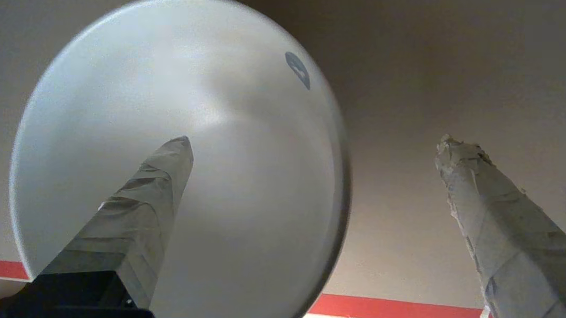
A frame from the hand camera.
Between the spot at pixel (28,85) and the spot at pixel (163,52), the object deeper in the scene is the spot at pixel (28,85).
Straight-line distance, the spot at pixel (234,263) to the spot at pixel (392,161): 0.079 m.
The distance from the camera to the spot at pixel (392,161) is 0.145 m.
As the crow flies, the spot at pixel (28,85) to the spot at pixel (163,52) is 0.119 m.
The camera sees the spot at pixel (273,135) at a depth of 0.145 m.
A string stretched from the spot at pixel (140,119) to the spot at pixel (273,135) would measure 0.058 m.
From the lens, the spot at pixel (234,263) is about 0.133 m away.
